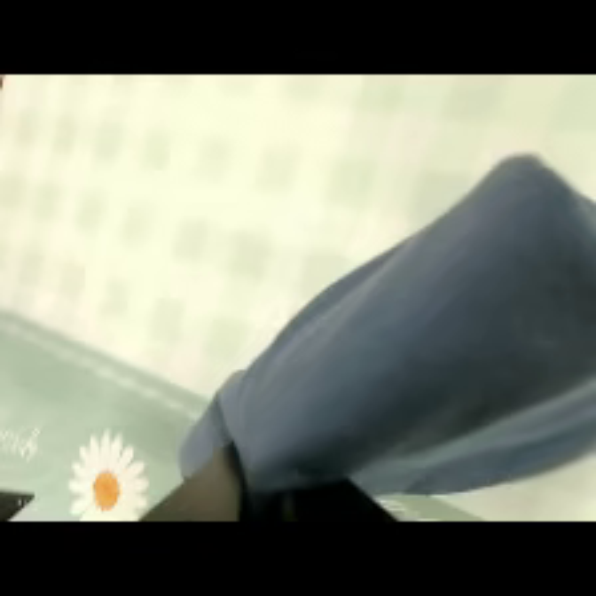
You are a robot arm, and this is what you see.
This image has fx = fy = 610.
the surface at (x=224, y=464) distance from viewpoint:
7 inches
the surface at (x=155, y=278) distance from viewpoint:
25 inches
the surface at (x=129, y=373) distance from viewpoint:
26 inches
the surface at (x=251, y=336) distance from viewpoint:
22 inches
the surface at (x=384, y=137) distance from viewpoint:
19 inches
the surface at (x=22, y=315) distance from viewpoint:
30 inches
